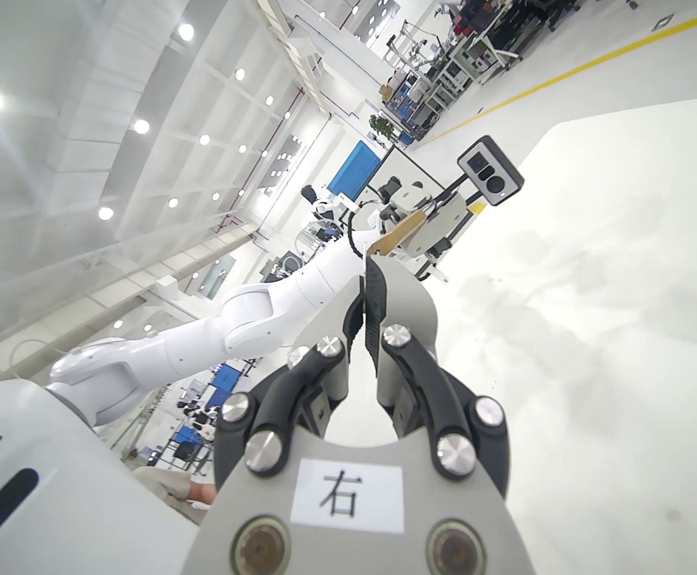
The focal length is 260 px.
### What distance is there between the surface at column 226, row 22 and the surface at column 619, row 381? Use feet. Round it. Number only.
17

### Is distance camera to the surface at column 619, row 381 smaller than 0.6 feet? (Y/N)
N

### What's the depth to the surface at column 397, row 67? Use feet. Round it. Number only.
17

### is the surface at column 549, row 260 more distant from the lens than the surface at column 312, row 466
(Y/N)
Y

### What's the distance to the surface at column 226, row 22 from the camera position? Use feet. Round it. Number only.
11

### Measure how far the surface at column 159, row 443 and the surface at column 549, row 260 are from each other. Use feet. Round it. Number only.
21

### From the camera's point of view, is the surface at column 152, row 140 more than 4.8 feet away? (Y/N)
Y

